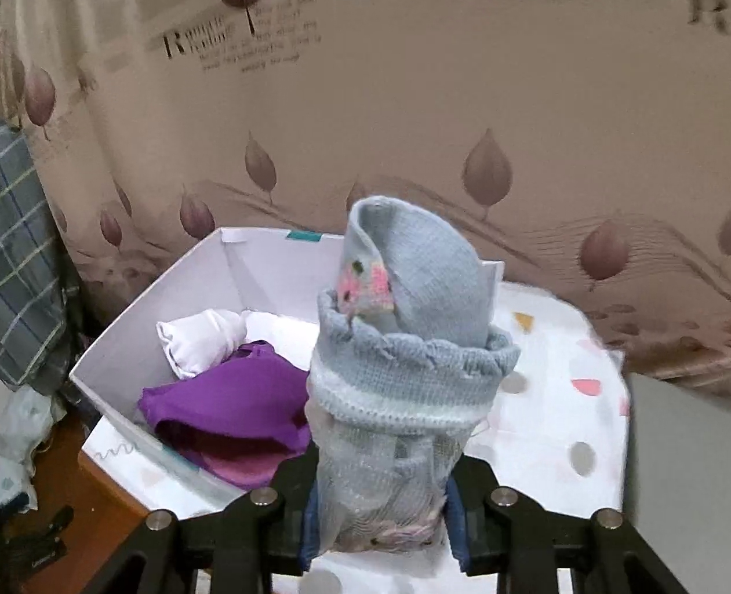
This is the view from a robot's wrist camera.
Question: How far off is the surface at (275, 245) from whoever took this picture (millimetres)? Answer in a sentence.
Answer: The surface at (275, 245) sits about 354 millimeters away.

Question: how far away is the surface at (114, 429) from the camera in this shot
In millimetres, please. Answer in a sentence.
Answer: I'd estimate 293 millimeters.

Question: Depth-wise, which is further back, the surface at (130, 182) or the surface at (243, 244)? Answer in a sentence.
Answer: The surface at (130, 182) is further away.

